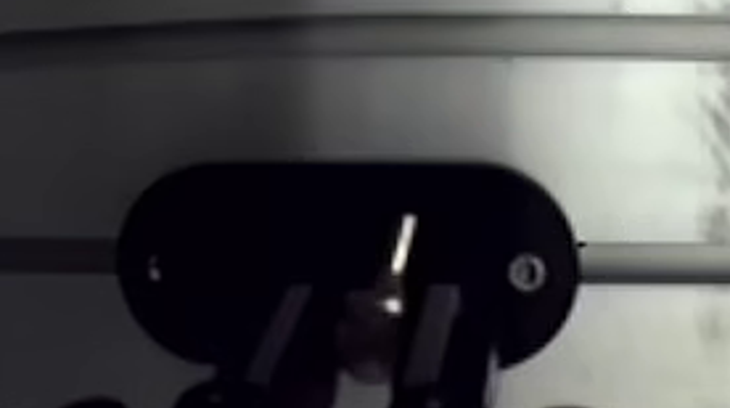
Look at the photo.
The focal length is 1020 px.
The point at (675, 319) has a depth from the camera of 218 millimeters.
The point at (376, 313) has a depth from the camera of 179 millimeters.
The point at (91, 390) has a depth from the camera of 246 millimeters.
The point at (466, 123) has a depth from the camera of 220 millimeters.
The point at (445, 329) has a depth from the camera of 163 millimeters.
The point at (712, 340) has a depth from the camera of 218 millimeters.
